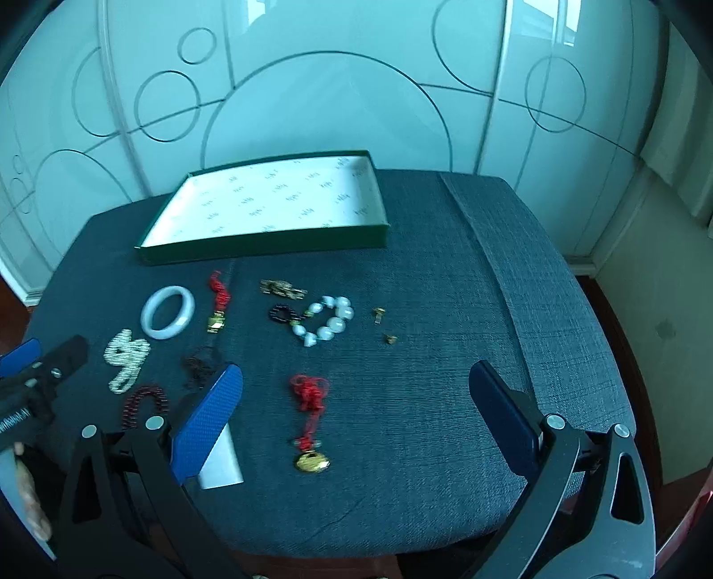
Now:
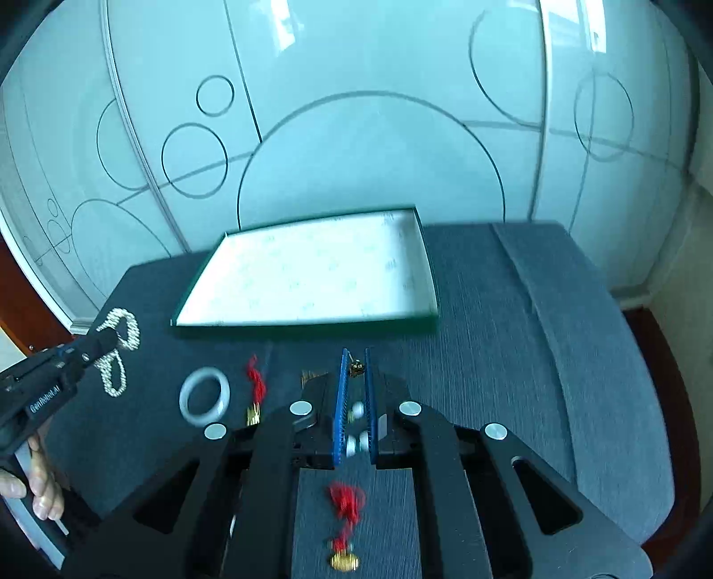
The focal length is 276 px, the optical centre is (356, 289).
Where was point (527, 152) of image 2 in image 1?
[476, 114]
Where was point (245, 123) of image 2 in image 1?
[221, 71]
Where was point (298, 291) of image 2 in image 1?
[258, 218]
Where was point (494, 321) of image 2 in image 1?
[439, 243]
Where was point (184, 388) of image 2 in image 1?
[147, 306]
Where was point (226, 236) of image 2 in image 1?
[190, 177]
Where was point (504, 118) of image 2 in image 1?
[457, 84]
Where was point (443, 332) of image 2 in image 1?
[392, 248]
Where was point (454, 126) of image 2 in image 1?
[410, 86]
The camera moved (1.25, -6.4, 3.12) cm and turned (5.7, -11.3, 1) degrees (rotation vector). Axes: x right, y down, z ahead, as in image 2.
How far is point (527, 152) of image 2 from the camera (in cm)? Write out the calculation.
Match in image 1: (476, 114)
Lens distortion: too large to triangulate
Depth ≈ 34.7 cm
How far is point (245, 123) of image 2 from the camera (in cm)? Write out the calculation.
Match in image 1: (221, 71)
Lens distortion: too large to triangulate
Depth ≈ 34.9 cm
